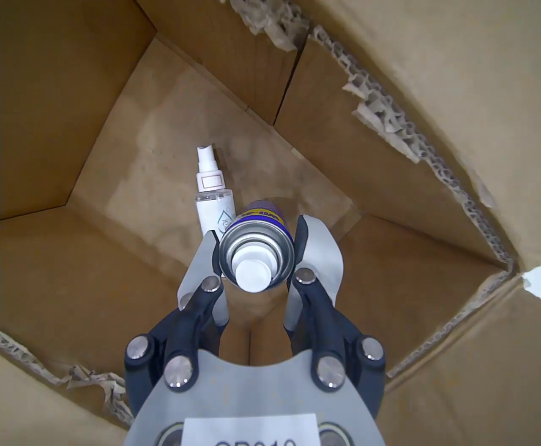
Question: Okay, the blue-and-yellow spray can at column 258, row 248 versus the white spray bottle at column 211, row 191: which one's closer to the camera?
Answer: The blue-and-yellow spray can.

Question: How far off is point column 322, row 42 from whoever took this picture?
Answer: It's 7 centimeters away.

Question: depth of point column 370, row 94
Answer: I'd say 7 centimeters.

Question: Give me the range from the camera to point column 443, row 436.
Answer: Somewhere near 9 centimeters.

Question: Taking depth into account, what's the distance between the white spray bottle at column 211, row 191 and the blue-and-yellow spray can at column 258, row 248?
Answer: Roughly 13 centimeters in a straight line.

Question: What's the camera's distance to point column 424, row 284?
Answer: Close to 13 centimeters.

